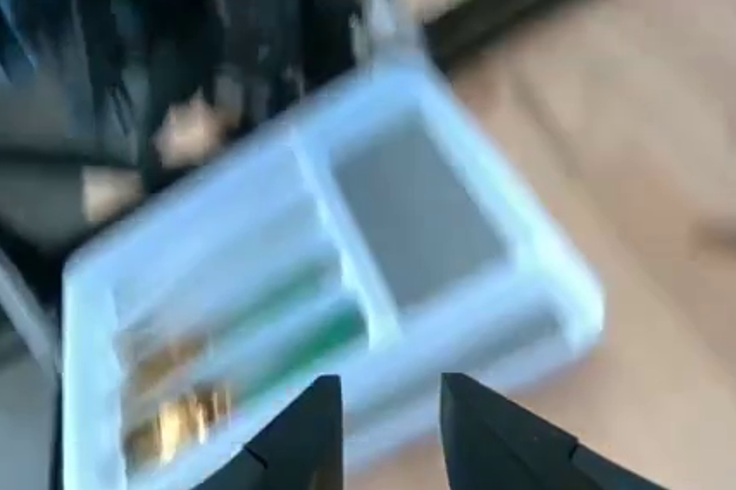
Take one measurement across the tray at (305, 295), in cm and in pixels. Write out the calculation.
Physical size ≈ 39.6 cm
Edge pixels: (64, 482), (517, 176)
Size in pixels = √((517 − 64)² + (482 − 176)²) = 547 px
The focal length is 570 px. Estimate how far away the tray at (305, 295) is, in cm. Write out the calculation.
Distance from the camera = focal length × physical size ÷ size in pixels = 570 × 39.6 ÷ 547 = 41.3 cm
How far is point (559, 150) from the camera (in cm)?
42.7
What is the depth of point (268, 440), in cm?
7.7
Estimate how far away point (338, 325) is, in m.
0.401
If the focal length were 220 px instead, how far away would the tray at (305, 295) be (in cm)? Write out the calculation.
Distance from the camera = focal length × physical size ÷ size in pixels = 220 × 39.6 ÷ 547 = 15.9 cm
